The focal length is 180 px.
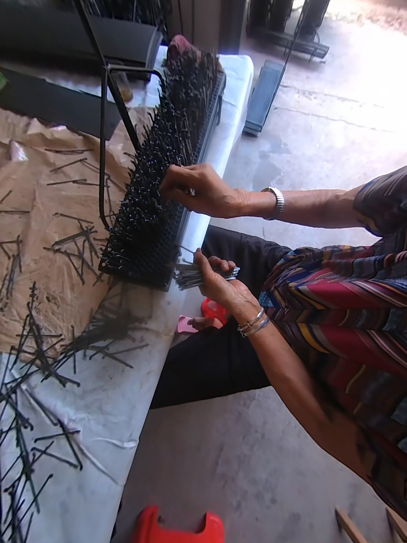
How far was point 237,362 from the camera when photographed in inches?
17.80

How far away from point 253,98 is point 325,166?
66.3 cm

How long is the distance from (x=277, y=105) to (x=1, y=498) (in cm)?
228.7

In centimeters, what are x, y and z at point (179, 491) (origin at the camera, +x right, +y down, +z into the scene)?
(-11.3, 103.4, 82.5)

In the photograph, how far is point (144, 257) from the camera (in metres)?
0.370

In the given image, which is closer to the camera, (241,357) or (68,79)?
(241,357)

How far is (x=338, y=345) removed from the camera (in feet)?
0.777

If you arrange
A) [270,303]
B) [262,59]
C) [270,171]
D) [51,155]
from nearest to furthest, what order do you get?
1. [270,303]
2. [51,155]
3. [270,171]
4. [262,59]

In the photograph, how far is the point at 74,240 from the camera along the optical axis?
0.471 meters

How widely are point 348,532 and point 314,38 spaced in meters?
3.457

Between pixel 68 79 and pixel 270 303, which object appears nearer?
pixel 270 303

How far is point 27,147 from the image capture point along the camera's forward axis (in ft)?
1.670

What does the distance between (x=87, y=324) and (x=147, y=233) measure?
0.267 meters

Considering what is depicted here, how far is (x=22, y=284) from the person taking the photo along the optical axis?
444 millimetres

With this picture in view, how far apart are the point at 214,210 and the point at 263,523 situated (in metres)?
1.399

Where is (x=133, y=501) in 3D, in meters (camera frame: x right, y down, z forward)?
(-0.315, 1.028, 0.785)

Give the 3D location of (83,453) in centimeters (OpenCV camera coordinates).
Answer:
(-25.2, 38.0, 36.7)

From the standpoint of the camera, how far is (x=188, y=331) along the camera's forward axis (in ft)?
3.222

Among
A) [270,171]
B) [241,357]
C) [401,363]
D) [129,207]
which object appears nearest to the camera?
[401,363]

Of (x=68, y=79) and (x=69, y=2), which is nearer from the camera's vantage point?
(x=68, y=79)

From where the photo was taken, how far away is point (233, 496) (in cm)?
82.2

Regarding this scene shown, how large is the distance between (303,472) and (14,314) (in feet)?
4.493

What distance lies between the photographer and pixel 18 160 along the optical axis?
504 mm
